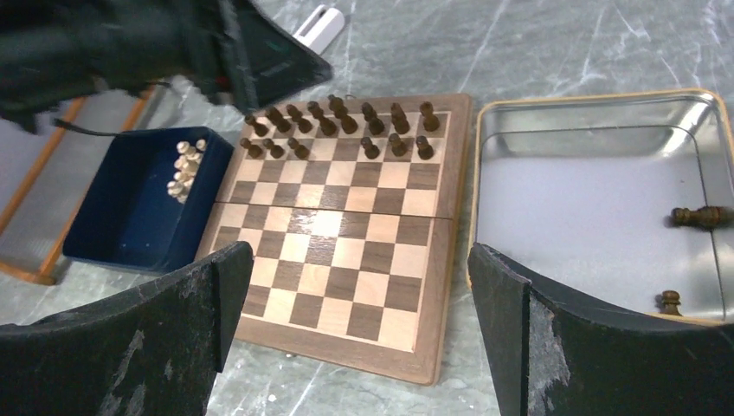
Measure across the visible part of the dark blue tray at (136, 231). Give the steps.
True size ~ 19.6 cm
Opposite edges: (123, 267), (173, 128)
Apparent size = sqrt((173 - 123)**2 + (267 - 128)**2) = 148 px
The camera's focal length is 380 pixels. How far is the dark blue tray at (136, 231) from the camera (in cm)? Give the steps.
Distance = focal length * true size / apparent size = 380 * 19.6 / 148 = 50.3 cm
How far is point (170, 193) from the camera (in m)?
0.486
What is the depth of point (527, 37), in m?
0.431
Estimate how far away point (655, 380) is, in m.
0.056
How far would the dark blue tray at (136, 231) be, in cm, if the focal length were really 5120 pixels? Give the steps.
Distance = focal length * true size / apparent size = 5120 * 19.6 / 148 = 678.1 cm
